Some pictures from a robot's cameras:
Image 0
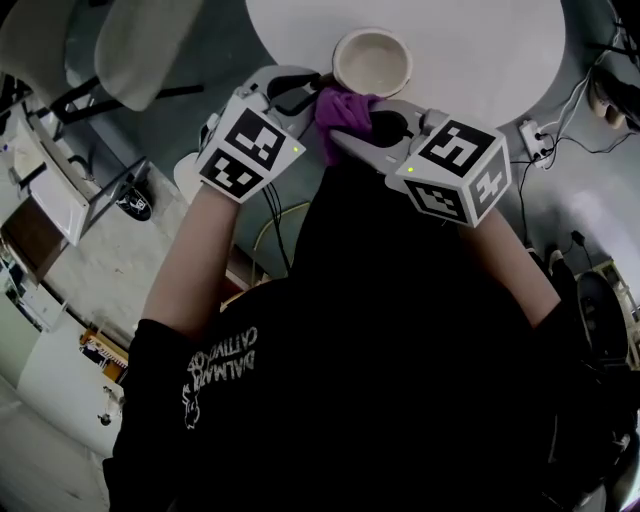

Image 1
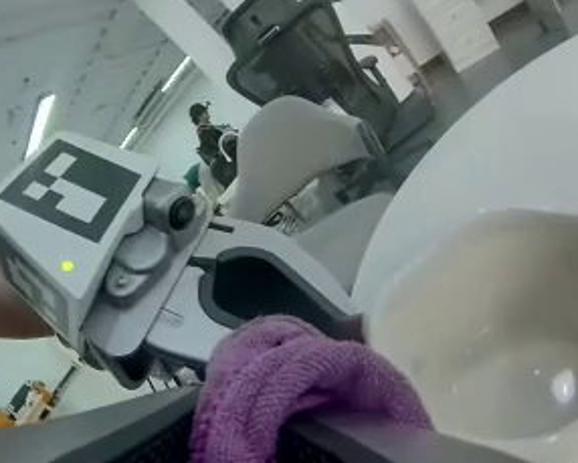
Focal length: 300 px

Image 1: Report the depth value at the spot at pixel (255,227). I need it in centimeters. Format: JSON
{"estimate_cm": 18.5}
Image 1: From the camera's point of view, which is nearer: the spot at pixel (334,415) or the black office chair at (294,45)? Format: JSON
{"estimate": "spot at pixel (334,415)"}
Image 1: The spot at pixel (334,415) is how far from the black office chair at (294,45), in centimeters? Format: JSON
{"estimate_cm": 135.4}
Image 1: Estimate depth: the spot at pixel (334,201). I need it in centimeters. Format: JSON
{"estimate_cm": 209.8}
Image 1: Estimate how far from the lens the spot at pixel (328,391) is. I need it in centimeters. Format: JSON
{"estimate_cm": 8.9}
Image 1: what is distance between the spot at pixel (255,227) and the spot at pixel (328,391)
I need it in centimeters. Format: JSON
{"estimate_cm": 11.4}
